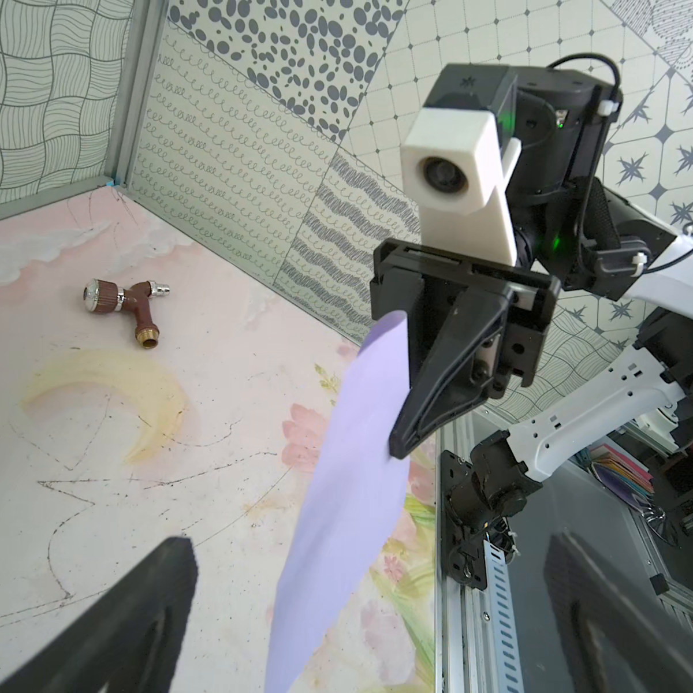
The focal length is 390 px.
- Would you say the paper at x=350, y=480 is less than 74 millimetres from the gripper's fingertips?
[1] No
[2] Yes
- [2]
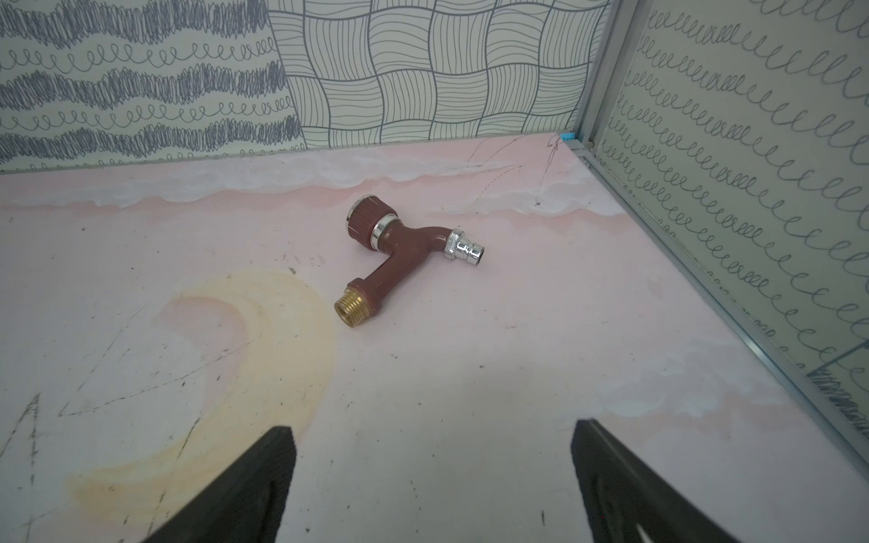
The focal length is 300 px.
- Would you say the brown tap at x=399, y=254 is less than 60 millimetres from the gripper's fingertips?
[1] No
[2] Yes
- [1]
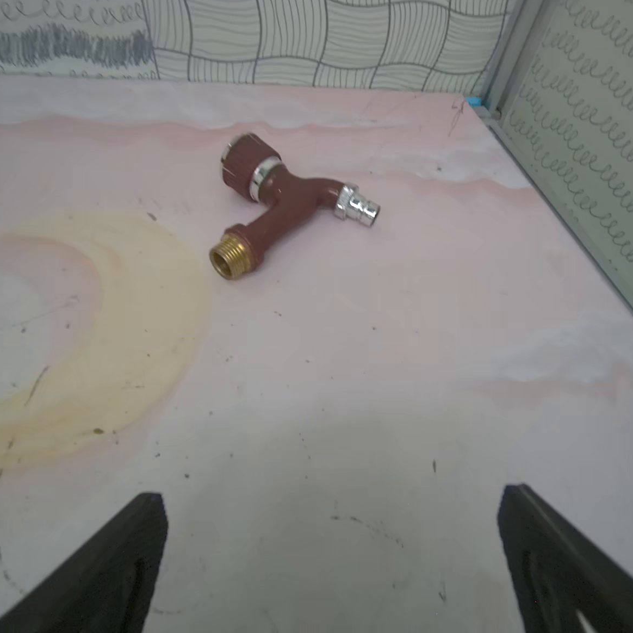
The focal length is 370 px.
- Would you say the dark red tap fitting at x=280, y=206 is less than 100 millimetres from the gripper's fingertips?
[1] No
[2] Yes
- [1]
